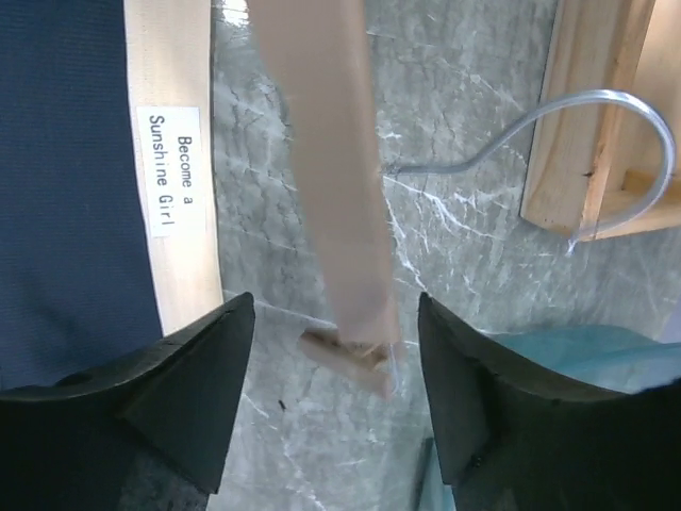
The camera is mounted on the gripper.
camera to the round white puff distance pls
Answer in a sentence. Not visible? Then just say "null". null
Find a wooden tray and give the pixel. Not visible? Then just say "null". (566, 160)
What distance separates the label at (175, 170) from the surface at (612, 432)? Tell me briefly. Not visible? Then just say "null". Best guess: 8.2 in.
